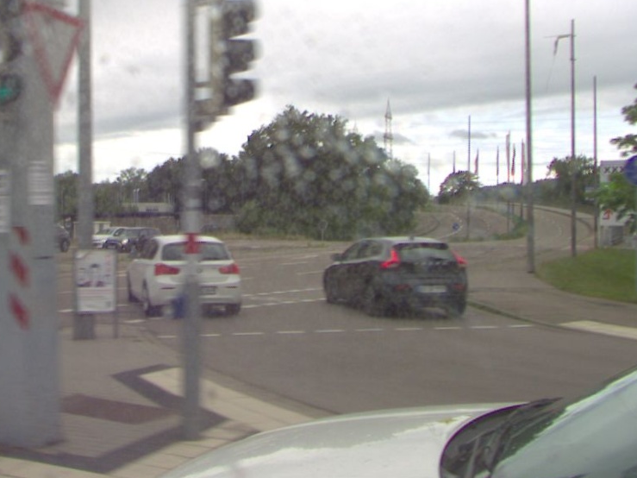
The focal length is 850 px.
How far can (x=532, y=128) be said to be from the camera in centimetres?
3032

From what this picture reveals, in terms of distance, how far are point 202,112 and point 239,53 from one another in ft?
1.72

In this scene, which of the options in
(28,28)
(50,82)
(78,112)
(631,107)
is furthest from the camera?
(631,107)

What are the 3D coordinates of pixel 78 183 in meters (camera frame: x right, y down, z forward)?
(-3.43, -0.77, 11.73)

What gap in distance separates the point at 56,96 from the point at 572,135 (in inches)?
1656

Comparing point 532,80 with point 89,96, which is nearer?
point 89,96

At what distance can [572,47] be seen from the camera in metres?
45.3

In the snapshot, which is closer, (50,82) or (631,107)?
(50,82)

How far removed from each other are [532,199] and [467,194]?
5488 centimetres

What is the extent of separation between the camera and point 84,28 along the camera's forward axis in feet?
20.5

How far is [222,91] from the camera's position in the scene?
5.90 m

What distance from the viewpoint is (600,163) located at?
203ft

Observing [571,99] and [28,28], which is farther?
[571,99]

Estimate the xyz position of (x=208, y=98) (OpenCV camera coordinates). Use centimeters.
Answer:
(-81, -97, 607)

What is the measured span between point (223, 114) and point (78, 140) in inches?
249

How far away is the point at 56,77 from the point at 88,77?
609 centimetres

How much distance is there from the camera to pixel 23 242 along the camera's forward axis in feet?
18.2

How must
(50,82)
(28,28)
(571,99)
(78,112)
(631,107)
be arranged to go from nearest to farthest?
1. (28,28)
2. (50,82)
3. (78,112)
4. (631,107)
5. (571,99)

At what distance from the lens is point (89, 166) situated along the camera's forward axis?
11793 millimetres

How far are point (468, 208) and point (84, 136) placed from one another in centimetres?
7487

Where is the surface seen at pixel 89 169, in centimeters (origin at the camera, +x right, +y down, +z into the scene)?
(-329, -96, 1178)

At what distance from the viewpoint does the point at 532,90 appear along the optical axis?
99.5ft

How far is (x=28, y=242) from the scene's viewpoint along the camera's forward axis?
559 centimetres
